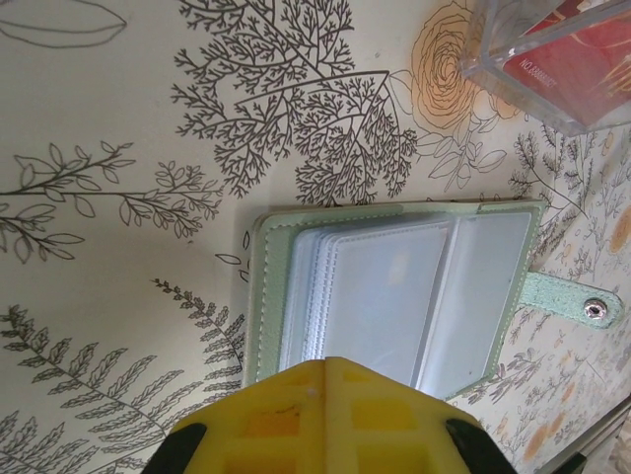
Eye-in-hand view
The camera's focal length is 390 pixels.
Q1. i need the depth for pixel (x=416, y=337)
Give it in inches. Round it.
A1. The camera is 6 in from pixel (x=416, y=337).

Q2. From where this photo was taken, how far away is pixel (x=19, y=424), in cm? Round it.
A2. It's 9 cm away.

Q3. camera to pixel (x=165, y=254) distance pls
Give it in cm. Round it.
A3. Roughly 9 cm.

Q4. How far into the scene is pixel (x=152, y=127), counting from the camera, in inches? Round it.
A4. Somewhere near 3 in.

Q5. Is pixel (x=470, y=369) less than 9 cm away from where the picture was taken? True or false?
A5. false

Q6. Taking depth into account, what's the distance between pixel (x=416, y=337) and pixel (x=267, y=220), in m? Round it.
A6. It comes to 0.08 m.

